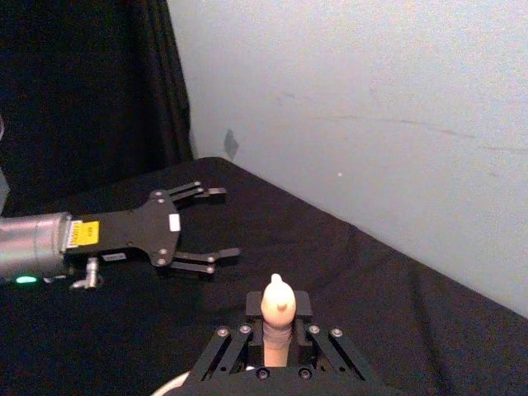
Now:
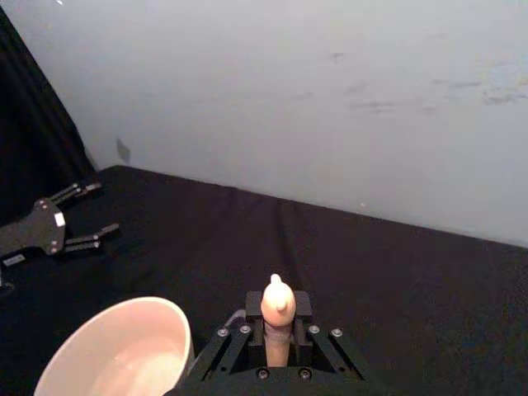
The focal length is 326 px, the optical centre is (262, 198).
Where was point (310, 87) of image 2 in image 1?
out of view
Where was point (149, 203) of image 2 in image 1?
[249, 212]
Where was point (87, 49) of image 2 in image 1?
[233, 30]
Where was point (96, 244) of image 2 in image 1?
[210, 269]
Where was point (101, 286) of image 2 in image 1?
[184, 303]
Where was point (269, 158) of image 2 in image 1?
[420, 210]
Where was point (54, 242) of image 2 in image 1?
[162, 251]
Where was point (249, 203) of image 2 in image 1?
[374, 254]
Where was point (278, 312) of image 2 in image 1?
moved
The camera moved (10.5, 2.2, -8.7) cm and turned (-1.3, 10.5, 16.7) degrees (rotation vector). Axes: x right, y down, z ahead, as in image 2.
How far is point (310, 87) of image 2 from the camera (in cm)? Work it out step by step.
Same point in image 1: out of view, so can't triangulate
Depth by eye ≈ 40.7 cm
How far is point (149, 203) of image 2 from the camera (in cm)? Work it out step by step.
Same point in image 1: (249, 212)
Lens distortion: small
Corrected for the turn = (249, 212) rotated by (1.3, -10.5, -16.7) degrees = (193, 217)
Shift in x = 193 − 149 = 44 px
Pixels from centre = 193 − 262 = -69 px
Depth = (focal length × move right − pixels from centre × move ahead) ÷ shift = (326 × 10.5 − (-69) × (-8.7)) ÷ 44 = (3423 − 600.3) ÷ 44 = 2822.7 ÷ 44 = 64.2 cm
